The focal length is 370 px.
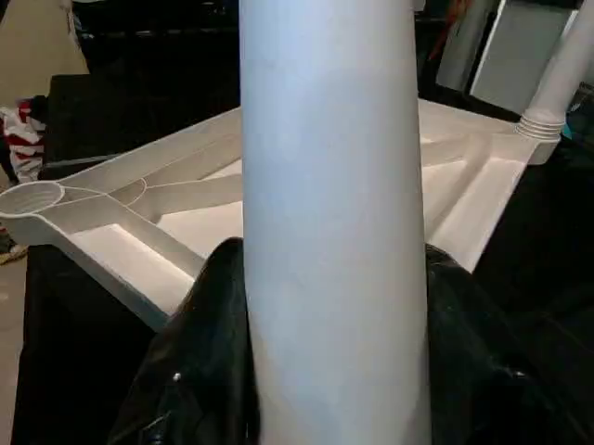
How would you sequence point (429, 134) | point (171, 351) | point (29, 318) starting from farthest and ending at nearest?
point (429, 134), point (29, 318), point (171, 351)

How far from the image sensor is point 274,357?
7.7 cm

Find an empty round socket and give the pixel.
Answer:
[32, 197]

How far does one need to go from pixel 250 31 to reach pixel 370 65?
28mm

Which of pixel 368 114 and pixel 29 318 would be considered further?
pixel 29 318

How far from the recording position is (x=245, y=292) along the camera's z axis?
81mm

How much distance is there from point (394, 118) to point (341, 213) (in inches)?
0.93

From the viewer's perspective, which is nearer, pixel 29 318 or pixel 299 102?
pixel 299 102

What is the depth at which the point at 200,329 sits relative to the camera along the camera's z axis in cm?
6.6

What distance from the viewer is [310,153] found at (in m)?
0.07

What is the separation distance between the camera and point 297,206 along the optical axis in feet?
0.24

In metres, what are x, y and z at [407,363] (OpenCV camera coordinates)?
(0.024, 0.030, 0.078)

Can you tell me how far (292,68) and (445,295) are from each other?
2.22 inches

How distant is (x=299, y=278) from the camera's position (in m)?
0.07

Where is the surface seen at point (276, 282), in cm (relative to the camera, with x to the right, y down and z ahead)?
(-0.4, 1.3, 7.7)

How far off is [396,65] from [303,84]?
0.02 meters

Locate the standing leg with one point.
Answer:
[547, 115]

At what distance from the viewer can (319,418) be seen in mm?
75

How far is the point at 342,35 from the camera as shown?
75mm
